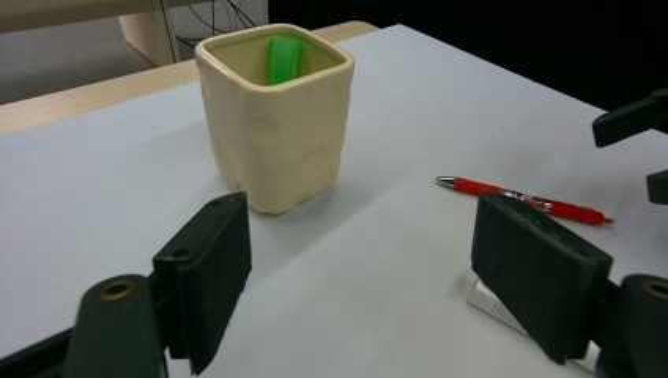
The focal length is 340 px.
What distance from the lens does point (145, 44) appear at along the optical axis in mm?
1716

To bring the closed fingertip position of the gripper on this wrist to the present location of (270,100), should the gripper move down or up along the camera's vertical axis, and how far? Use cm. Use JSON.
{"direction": "up", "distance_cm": 5.7}

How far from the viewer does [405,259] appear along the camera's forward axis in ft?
0.822

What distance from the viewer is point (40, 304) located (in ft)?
0.660

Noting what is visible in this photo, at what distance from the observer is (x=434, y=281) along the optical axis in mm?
240

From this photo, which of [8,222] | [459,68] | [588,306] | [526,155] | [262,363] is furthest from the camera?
[459,68]

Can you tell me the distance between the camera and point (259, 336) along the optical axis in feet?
0.660

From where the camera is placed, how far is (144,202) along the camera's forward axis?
0.266m

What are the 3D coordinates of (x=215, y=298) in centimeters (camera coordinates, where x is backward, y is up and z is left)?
(-7.5, -2.4, 2.6)

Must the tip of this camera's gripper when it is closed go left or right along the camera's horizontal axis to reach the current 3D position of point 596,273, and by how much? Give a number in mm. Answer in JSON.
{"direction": "right", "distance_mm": 42}

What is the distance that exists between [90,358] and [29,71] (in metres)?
2.180

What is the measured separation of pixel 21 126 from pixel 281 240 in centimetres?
31.2

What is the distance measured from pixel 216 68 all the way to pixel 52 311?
0.565 ft

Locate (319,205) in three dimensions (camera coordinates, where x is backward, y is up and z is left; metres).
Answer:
(-0.281, -0.013, 0.012)

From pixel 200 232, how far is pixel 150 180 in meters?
0.240

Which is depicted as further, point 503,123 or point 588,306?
point 503,123

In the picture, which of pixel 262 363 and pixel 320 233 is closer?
pixel 262 363

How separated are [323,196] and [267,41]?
12.7cm

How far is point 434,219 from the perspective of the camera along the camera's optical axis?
281mm

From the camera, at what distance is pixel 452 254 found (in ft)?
0.846

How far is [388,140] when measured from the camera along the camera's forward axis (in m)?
0.354

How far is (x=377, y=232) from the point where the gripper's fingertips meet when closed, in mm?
157

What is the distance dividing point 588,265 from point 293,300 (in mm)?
180

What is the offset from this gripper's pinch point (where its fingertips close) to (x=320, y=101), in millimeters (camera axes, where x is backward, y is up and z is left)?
(-98, 62, 18)

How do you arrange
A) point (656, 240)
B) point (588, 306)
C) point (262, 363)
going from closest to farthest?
1. point (588, 306)
2. point (262, 363)
3. point (656, 240)

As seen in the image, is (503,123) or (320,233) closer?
(320,233)

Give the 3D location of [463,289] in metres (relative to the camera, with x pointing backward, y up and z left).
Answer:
(-0.237, -0.069, -0.090)
